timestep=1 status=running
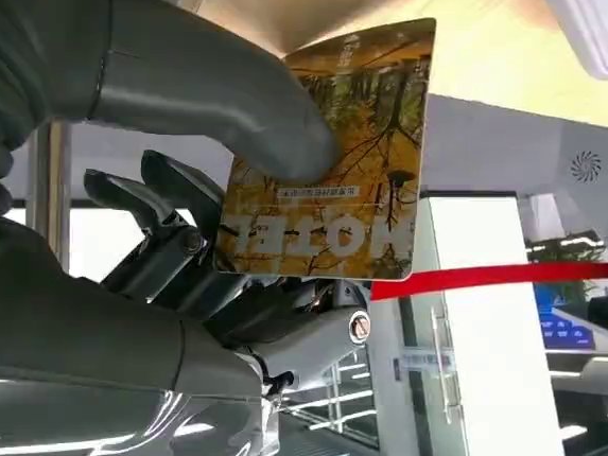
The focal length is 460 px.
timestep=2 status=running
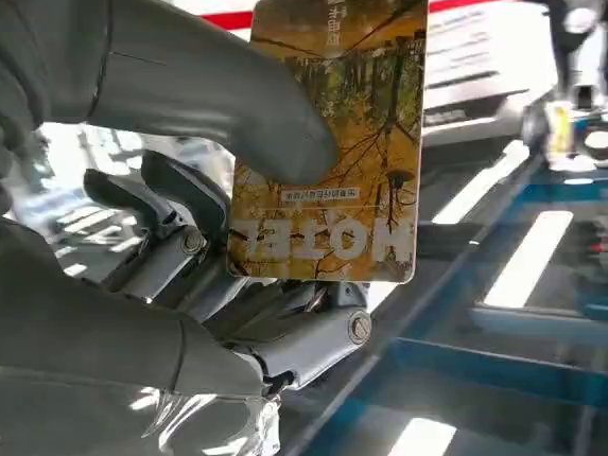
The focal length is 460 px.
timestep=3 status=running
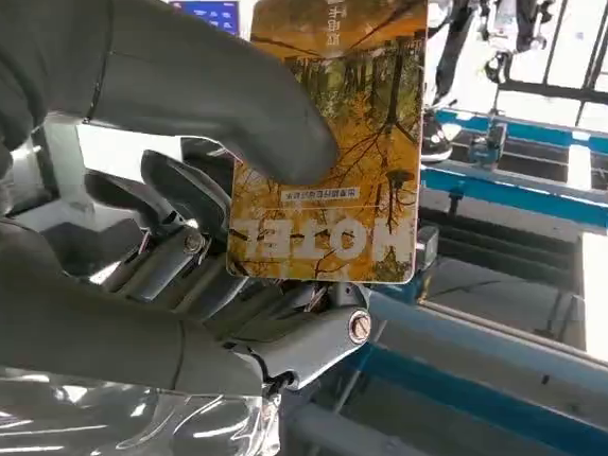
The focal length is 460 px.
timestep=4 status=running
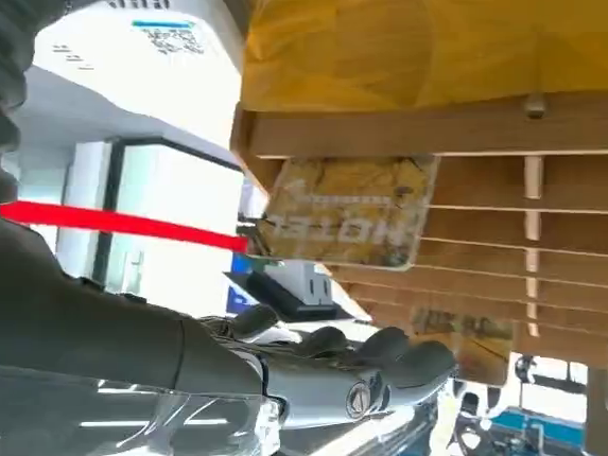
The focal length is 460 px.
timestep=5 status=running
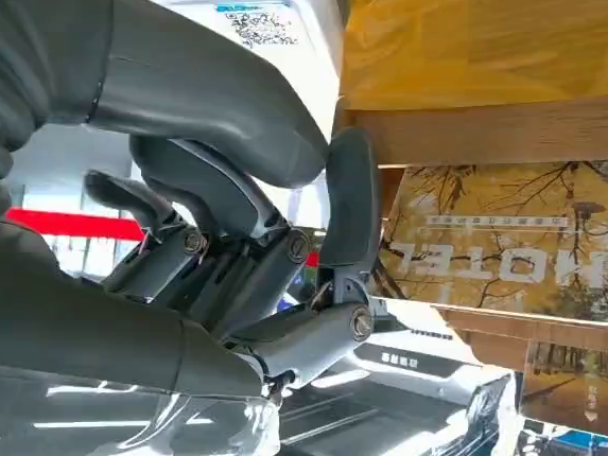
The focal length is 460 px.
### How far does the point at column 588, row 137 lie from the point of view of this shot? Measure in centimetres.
10 cm.

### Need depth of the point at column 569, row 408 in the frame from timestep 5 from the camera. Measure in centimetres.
18 cm.

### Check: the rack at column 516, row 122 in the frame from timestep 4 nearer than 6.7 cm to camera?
No.

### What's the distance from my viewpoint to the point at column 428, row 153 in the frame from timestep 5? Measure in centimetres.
12 cm.

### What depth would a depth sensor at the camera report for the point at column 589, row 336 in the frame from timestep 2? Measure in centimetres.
221 cm.

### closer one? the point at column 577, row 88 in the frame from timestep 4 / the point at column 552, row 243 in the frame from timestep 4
The point at column 577, row 88 in the frame from timestep 4.

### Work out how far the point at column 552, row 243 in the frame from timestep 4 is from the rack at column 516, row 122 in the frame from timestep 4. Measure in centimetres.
6 cm.

